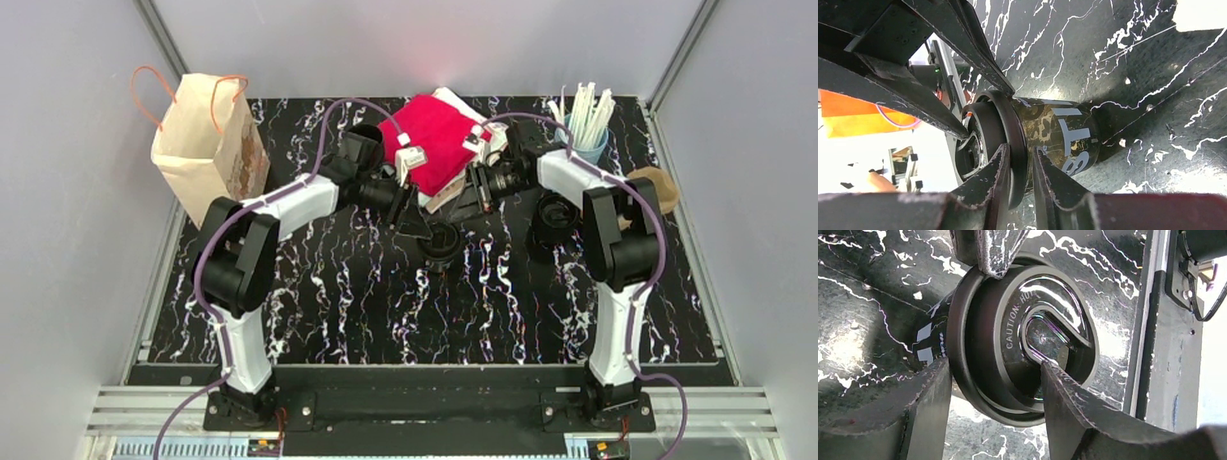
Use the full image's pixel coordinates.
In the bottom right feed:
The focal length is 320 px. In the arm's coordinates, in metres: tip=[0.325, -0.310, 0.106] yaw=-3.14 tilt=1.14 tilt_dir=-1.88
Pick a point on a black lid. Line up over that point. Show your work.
Black lid: pixel (1022, 348)
Where the gripper would land: (997, 368)
Error right in the image: about 0.006 m
Error up in the image: about 0.009 m
Image right, in the arm's axes = (cos(yaw), sin(yaw)) = (cos(-3.14), sin(-3.14)) = (-1.000, -0.002)
Image up, in the arm's axes = (-sin(yaw), cos(yaw)) = (0.002, -1.000)
Move = error right * image right + error up * image up = 0.006 * (-1.000, -0.002) + 0.009 * (0.002, -1.000) = (-0.006, -0.009) m
Target = tip + move = (0.325, -0.310) + (-0.006, -0.009) = (0.319, -0.319) m
Length of the move = sqrt((-0.006)^2 + (-0.009)^2) = 0.011 m
Already lined up (within 0.02 m)? 0.011 < 0.02, so yes
